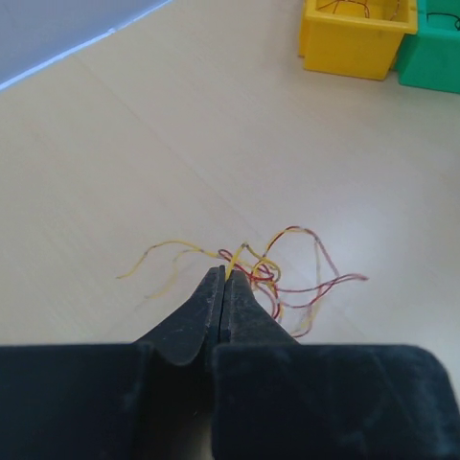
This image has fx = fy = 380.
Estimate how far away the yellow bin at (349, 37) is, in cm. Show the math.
Real span ≈ 11.5 cm
Edges: (300, 39), (402, 39)
Span in pixels = 402 - 300 = 102 px
Distance from the camera = focal length * real span / span in pixels = 380 * 11.5 / 102 = 42.8 cm
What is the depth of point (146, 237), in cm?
36.5
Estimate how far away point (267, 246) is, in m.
0.36
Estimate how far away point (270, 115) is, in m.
0.44
